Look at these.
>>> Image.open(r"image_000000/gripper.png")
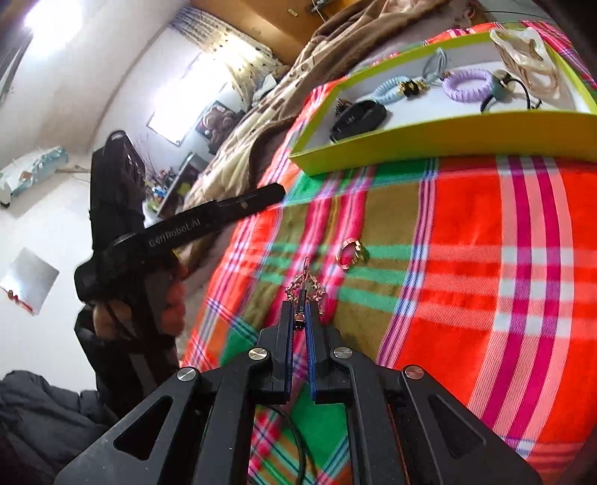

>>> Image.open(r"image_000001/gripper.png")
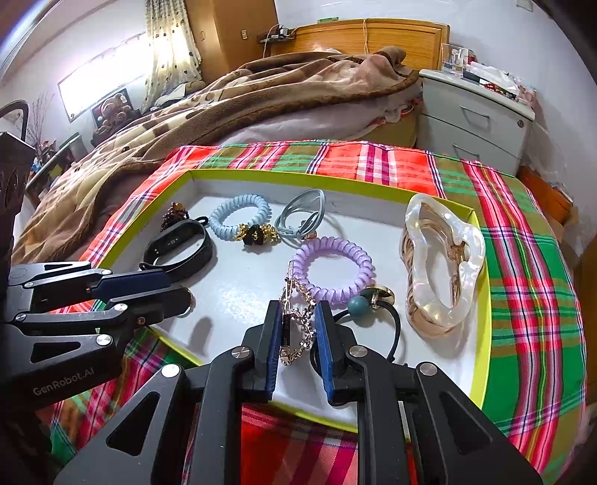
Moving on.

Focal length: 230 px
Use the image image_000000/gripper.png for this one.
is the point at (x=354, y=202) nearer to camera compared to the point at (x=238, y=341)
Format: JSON {"value": true}
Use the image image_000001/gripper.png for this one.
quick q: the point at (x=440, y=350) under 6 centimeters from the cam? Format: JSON {"value": false}
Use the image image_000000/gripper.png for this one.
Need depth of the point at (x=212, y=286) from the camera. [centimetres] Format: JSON {"value_cm": 30.1}
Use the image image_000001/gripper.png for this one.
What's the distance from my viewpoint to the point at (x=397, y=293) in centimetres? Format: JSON {"value_cm": 13.5}
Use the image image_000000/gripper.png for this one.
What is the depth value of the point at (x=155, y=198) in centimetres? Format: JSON {"value_cm": 210.9}
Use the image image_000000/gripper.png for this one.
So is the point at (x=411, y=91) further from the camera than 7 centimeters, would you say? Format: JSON {"value": true}
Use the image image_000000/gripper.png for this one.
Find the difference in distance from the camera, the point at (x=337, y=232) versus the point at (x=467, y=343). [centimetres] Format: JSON {"value_cm": 9.8}
